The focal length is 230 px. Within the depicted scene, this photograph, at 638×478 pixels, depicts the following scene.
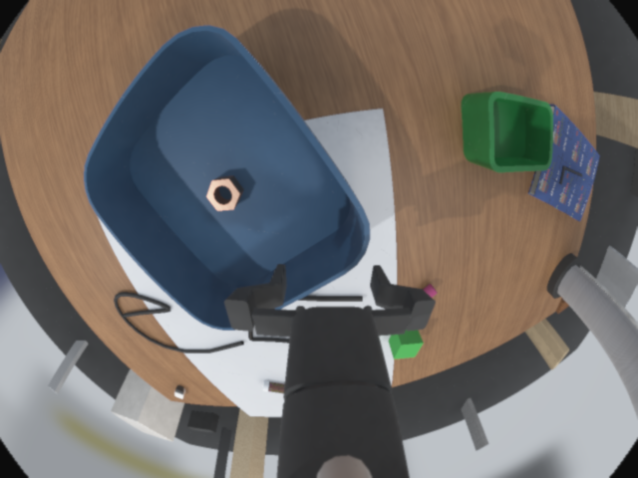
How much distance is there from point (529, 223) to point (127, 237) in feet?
1.433

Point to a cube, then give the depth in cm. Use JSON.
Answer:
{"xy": [405, 345], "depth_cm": 25.0}

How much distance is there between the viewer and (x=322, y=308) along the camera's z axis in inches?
4.27

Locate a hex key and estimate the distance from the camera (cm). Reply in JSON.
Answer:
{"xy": [568, 169], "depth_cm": 16.4}

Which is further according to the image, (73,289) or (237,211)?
(73,289)

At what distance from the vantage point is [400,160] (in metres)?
0.184

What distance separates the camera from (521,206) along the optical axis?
0.671 ft

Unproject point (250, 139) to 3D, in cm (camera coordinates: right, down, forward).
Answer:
(-5.4, -7.9, 16.9)

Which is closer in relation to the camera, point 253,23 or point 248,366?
point 253,23

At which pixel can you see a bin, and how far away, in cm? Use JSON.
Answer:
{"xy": [201, 140], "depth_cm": 16.6}

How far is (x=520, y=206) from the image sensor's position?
20.4 centimetres

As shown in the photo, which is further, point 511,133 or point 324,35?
point 511,133

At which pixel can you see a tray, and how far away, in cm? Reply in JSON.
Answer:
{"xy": [511, 131], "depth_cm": 16.3}

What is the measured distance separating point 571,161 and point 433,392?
7.831 feet

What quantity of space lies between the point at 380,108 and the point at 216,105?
131 millimetres

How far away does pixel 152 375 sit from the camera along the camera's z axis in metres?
0.365

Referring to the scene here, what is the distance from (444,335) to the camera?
11.80 inches

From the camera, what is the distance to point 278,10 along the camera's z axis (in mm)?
120

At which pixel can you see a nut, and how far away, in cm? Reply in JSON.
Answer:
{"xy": [219, 198], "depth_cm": 18.4}

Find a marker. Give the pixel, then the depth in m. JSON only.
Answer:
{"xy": [273, 386], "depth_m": 0.326}

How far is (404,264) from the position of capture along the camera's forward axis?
234 millimetres

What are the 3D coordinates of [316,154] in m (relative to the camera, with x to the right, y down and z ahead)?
(-0.002, -0.067, 0.177)

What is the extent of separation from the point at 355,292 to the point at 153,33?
338mm
